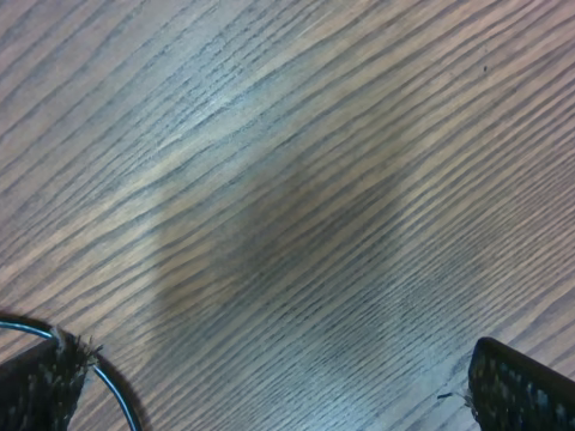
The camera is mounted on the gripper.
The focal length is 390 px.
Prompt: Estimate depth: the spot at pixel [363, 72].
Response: 6.7 in

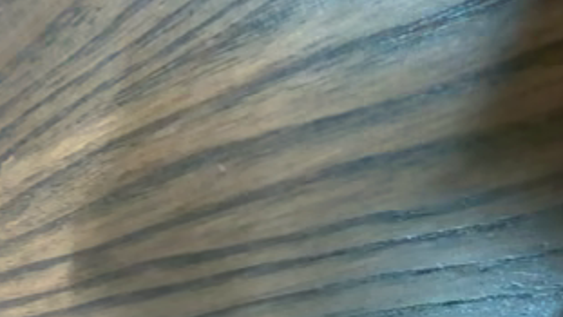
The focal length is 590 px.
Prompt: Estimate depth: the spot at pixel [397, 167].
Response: 3.7 in

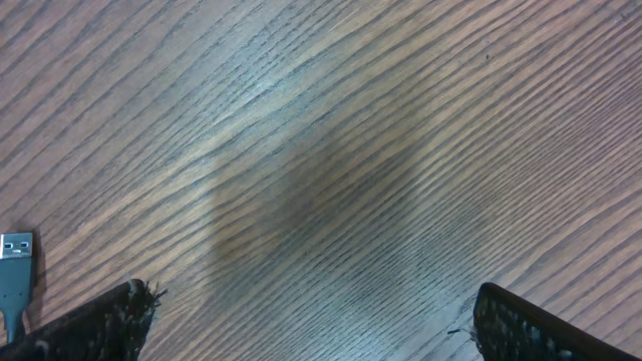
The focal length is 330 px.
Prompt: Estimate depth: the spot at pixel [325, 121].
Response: 6.9 in

